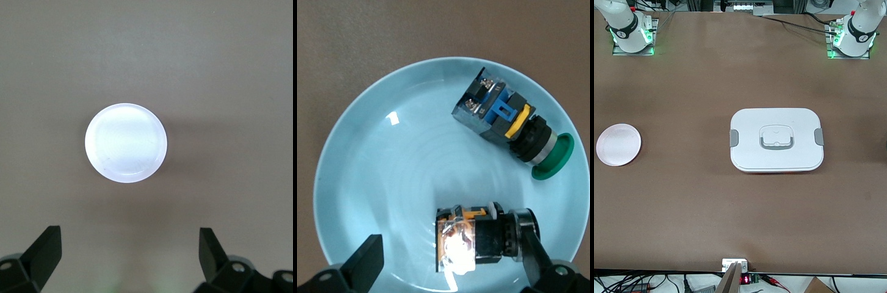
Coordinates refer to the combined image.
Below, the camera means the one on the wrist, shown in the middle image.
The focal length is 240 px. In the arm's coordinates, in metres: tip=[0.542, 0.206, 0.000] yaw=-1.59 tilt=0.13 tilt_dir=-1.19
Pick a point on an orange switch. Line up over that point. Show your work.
Orange switch: pixel (476, 240)
Spot straight below the gripper: (454, 238)
Error right in the picture ≈ 0.013 m
Error up in the picture ≈ 0.006 m
Picture right, in the arm's axes = (cos(yaw), sin(yaw)) = (cos(-1.59), sin(-1.59)) = (-0.019, -1.000)
Picture up, in the arm's axes = (-sin(yaw), cos(yaw)) = (1.000, -0.019)
Move = error right × picture right + error up × picture up = 0.013 × (-0.019, -1.000) + 0.006 × (1.000, -0.019) = (0.006, -0.013) m
Goal = tip + move = (0.542, 0.206) + (0.006, -0.013) = (0.548, 0.193) m
Length of the move = √(0.006² + (-0.013)²) = 0.014 m
Lined up to begin with (within 0.02 m)? 0.014 < 0.02, so yes
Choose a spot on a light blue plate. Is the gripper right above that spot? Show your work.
Light blue plate: pixel (364, 159)
Spot straight below the gripper: (454, 238)
Error right in the picture ≈ -0.061 m
Error up in the picture ≈ 0.057 m
Picture right, in the arm's axes = (cos(yaw), sin(yaw)) = (cos(-1.59), sin(-1.59)) = (-0.019, -1.000)
Picture up, in the arm's axes = (-sin(yaw), cos(yaw)) = (1.000, -0.019)
Move = error right × picture right + error up × picture up = -0.061 × (-0.019, -1.000) + 0.057 × (1.000, -0.019) = (0.058, 0.060) m
Goal = tip + move = (0.542, 0.206) + (0.058, 0.060) = (0.600, 0.266) m
Length of the move = √(0.058² + 0.060²) = 0.083 m
Lined up (within 0.02 m)? 0.083 ≥ 0.02, so no
